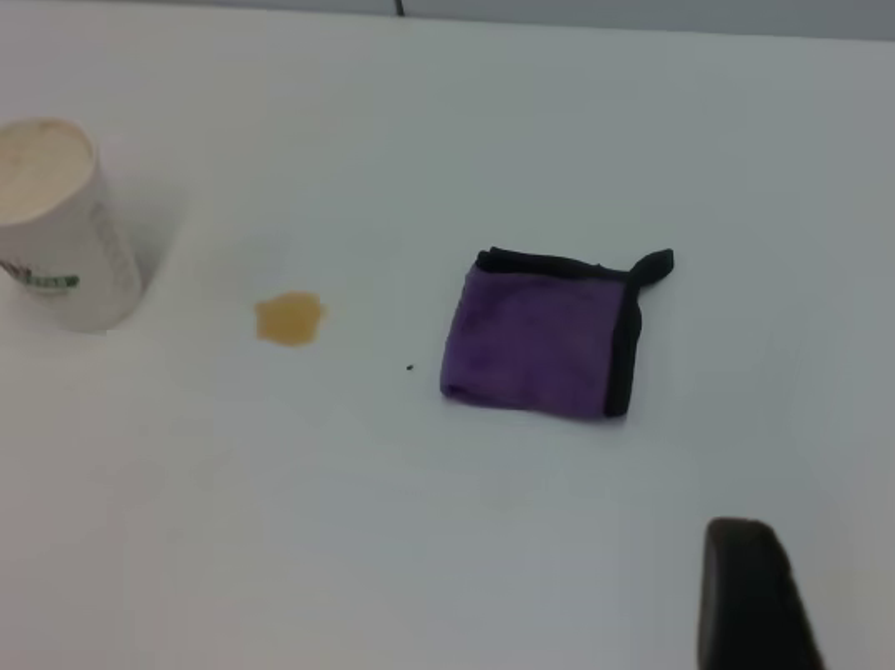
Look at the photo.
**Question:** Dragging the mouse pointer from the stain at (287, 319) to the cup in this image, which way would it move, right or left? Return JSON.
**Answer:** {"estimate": "left"}

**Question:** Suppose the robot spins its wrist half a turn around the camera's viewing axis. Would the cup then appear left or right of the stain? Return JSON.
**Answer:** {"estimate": "right"}

